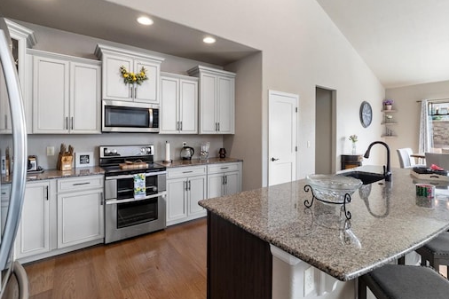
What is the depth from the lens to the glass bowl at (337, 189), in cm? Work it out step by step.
Edge pixels: (306, 178), (361, 186)
Actual size across the view ≈ 31.5 cm
Apparent size = √((361 - 306)² + (186 - 178)²) = 56 px
Focal length ≈ 230 px
Distance from the camera = focal length × actual size / apparent size = 230 × 31.5 / 56 = 129.4 cm
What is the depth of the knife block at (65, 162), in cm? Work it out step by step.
Edge pixels: (65, 152), (65, 171)
Actual size across the view ≈ 22.6 cm
Apparent size = 171 - 152 = 19 px
Distance from the camera = focal length × actual size / apparent size = 230 × 22.6 / 19 = 273.6 cm
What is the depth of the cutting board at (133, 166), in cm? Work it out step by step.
Edge pixels: (119, 166), (148, 165)
Actual size across the view ≈ 38.3 cm
Apparent size = √((148 - 119)² + (166 - 165)²) = 29 px
Distance from the camera = focal length × actual size / apparent size = 230 × 38.3 / 29 = 303.8 cm
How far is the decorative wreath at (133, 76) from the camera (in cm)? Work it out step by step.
Edge pixels: (120, 74), (147, 75)
Actual size across the view ≈ 35.0 cm
Apparent size = √((147 - 120)² + (75 - 74)²) = 27 px
Distance from the camera = focal length × actual size / apparent size = 230 × 35.0 / 27 = 298.1 cm
